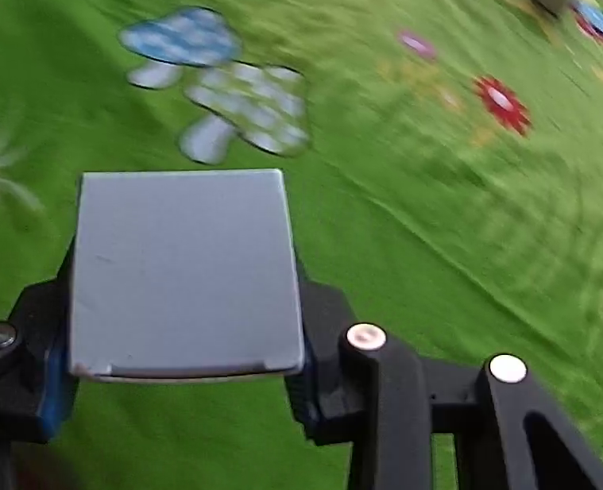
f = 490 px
[request] Please tell me the depth of the spot at pixel (88, 126) as seen from the camera.
a) 0.074 m
b) 0.047 m
c) 0.180 m
d) 0.115 m
[reply] c)
[request] Roughly how far is the spot at pixel (380, 376) from the spot at pixel (65, 229) in the actual scene?
a) 0.067 m
b) 0.130 m
[reply] b)
[request] please estimate depth for the spot at pixel (65, 229)
a) 0.239 m
b) 0.161 m
c) 0.109 m
[reply] b)
[request] Distance from the spot at pixel (428, 293) to the spot at pixel (496, 188)?
a) 0.067 m
b) 0.105 m
[reply] a)
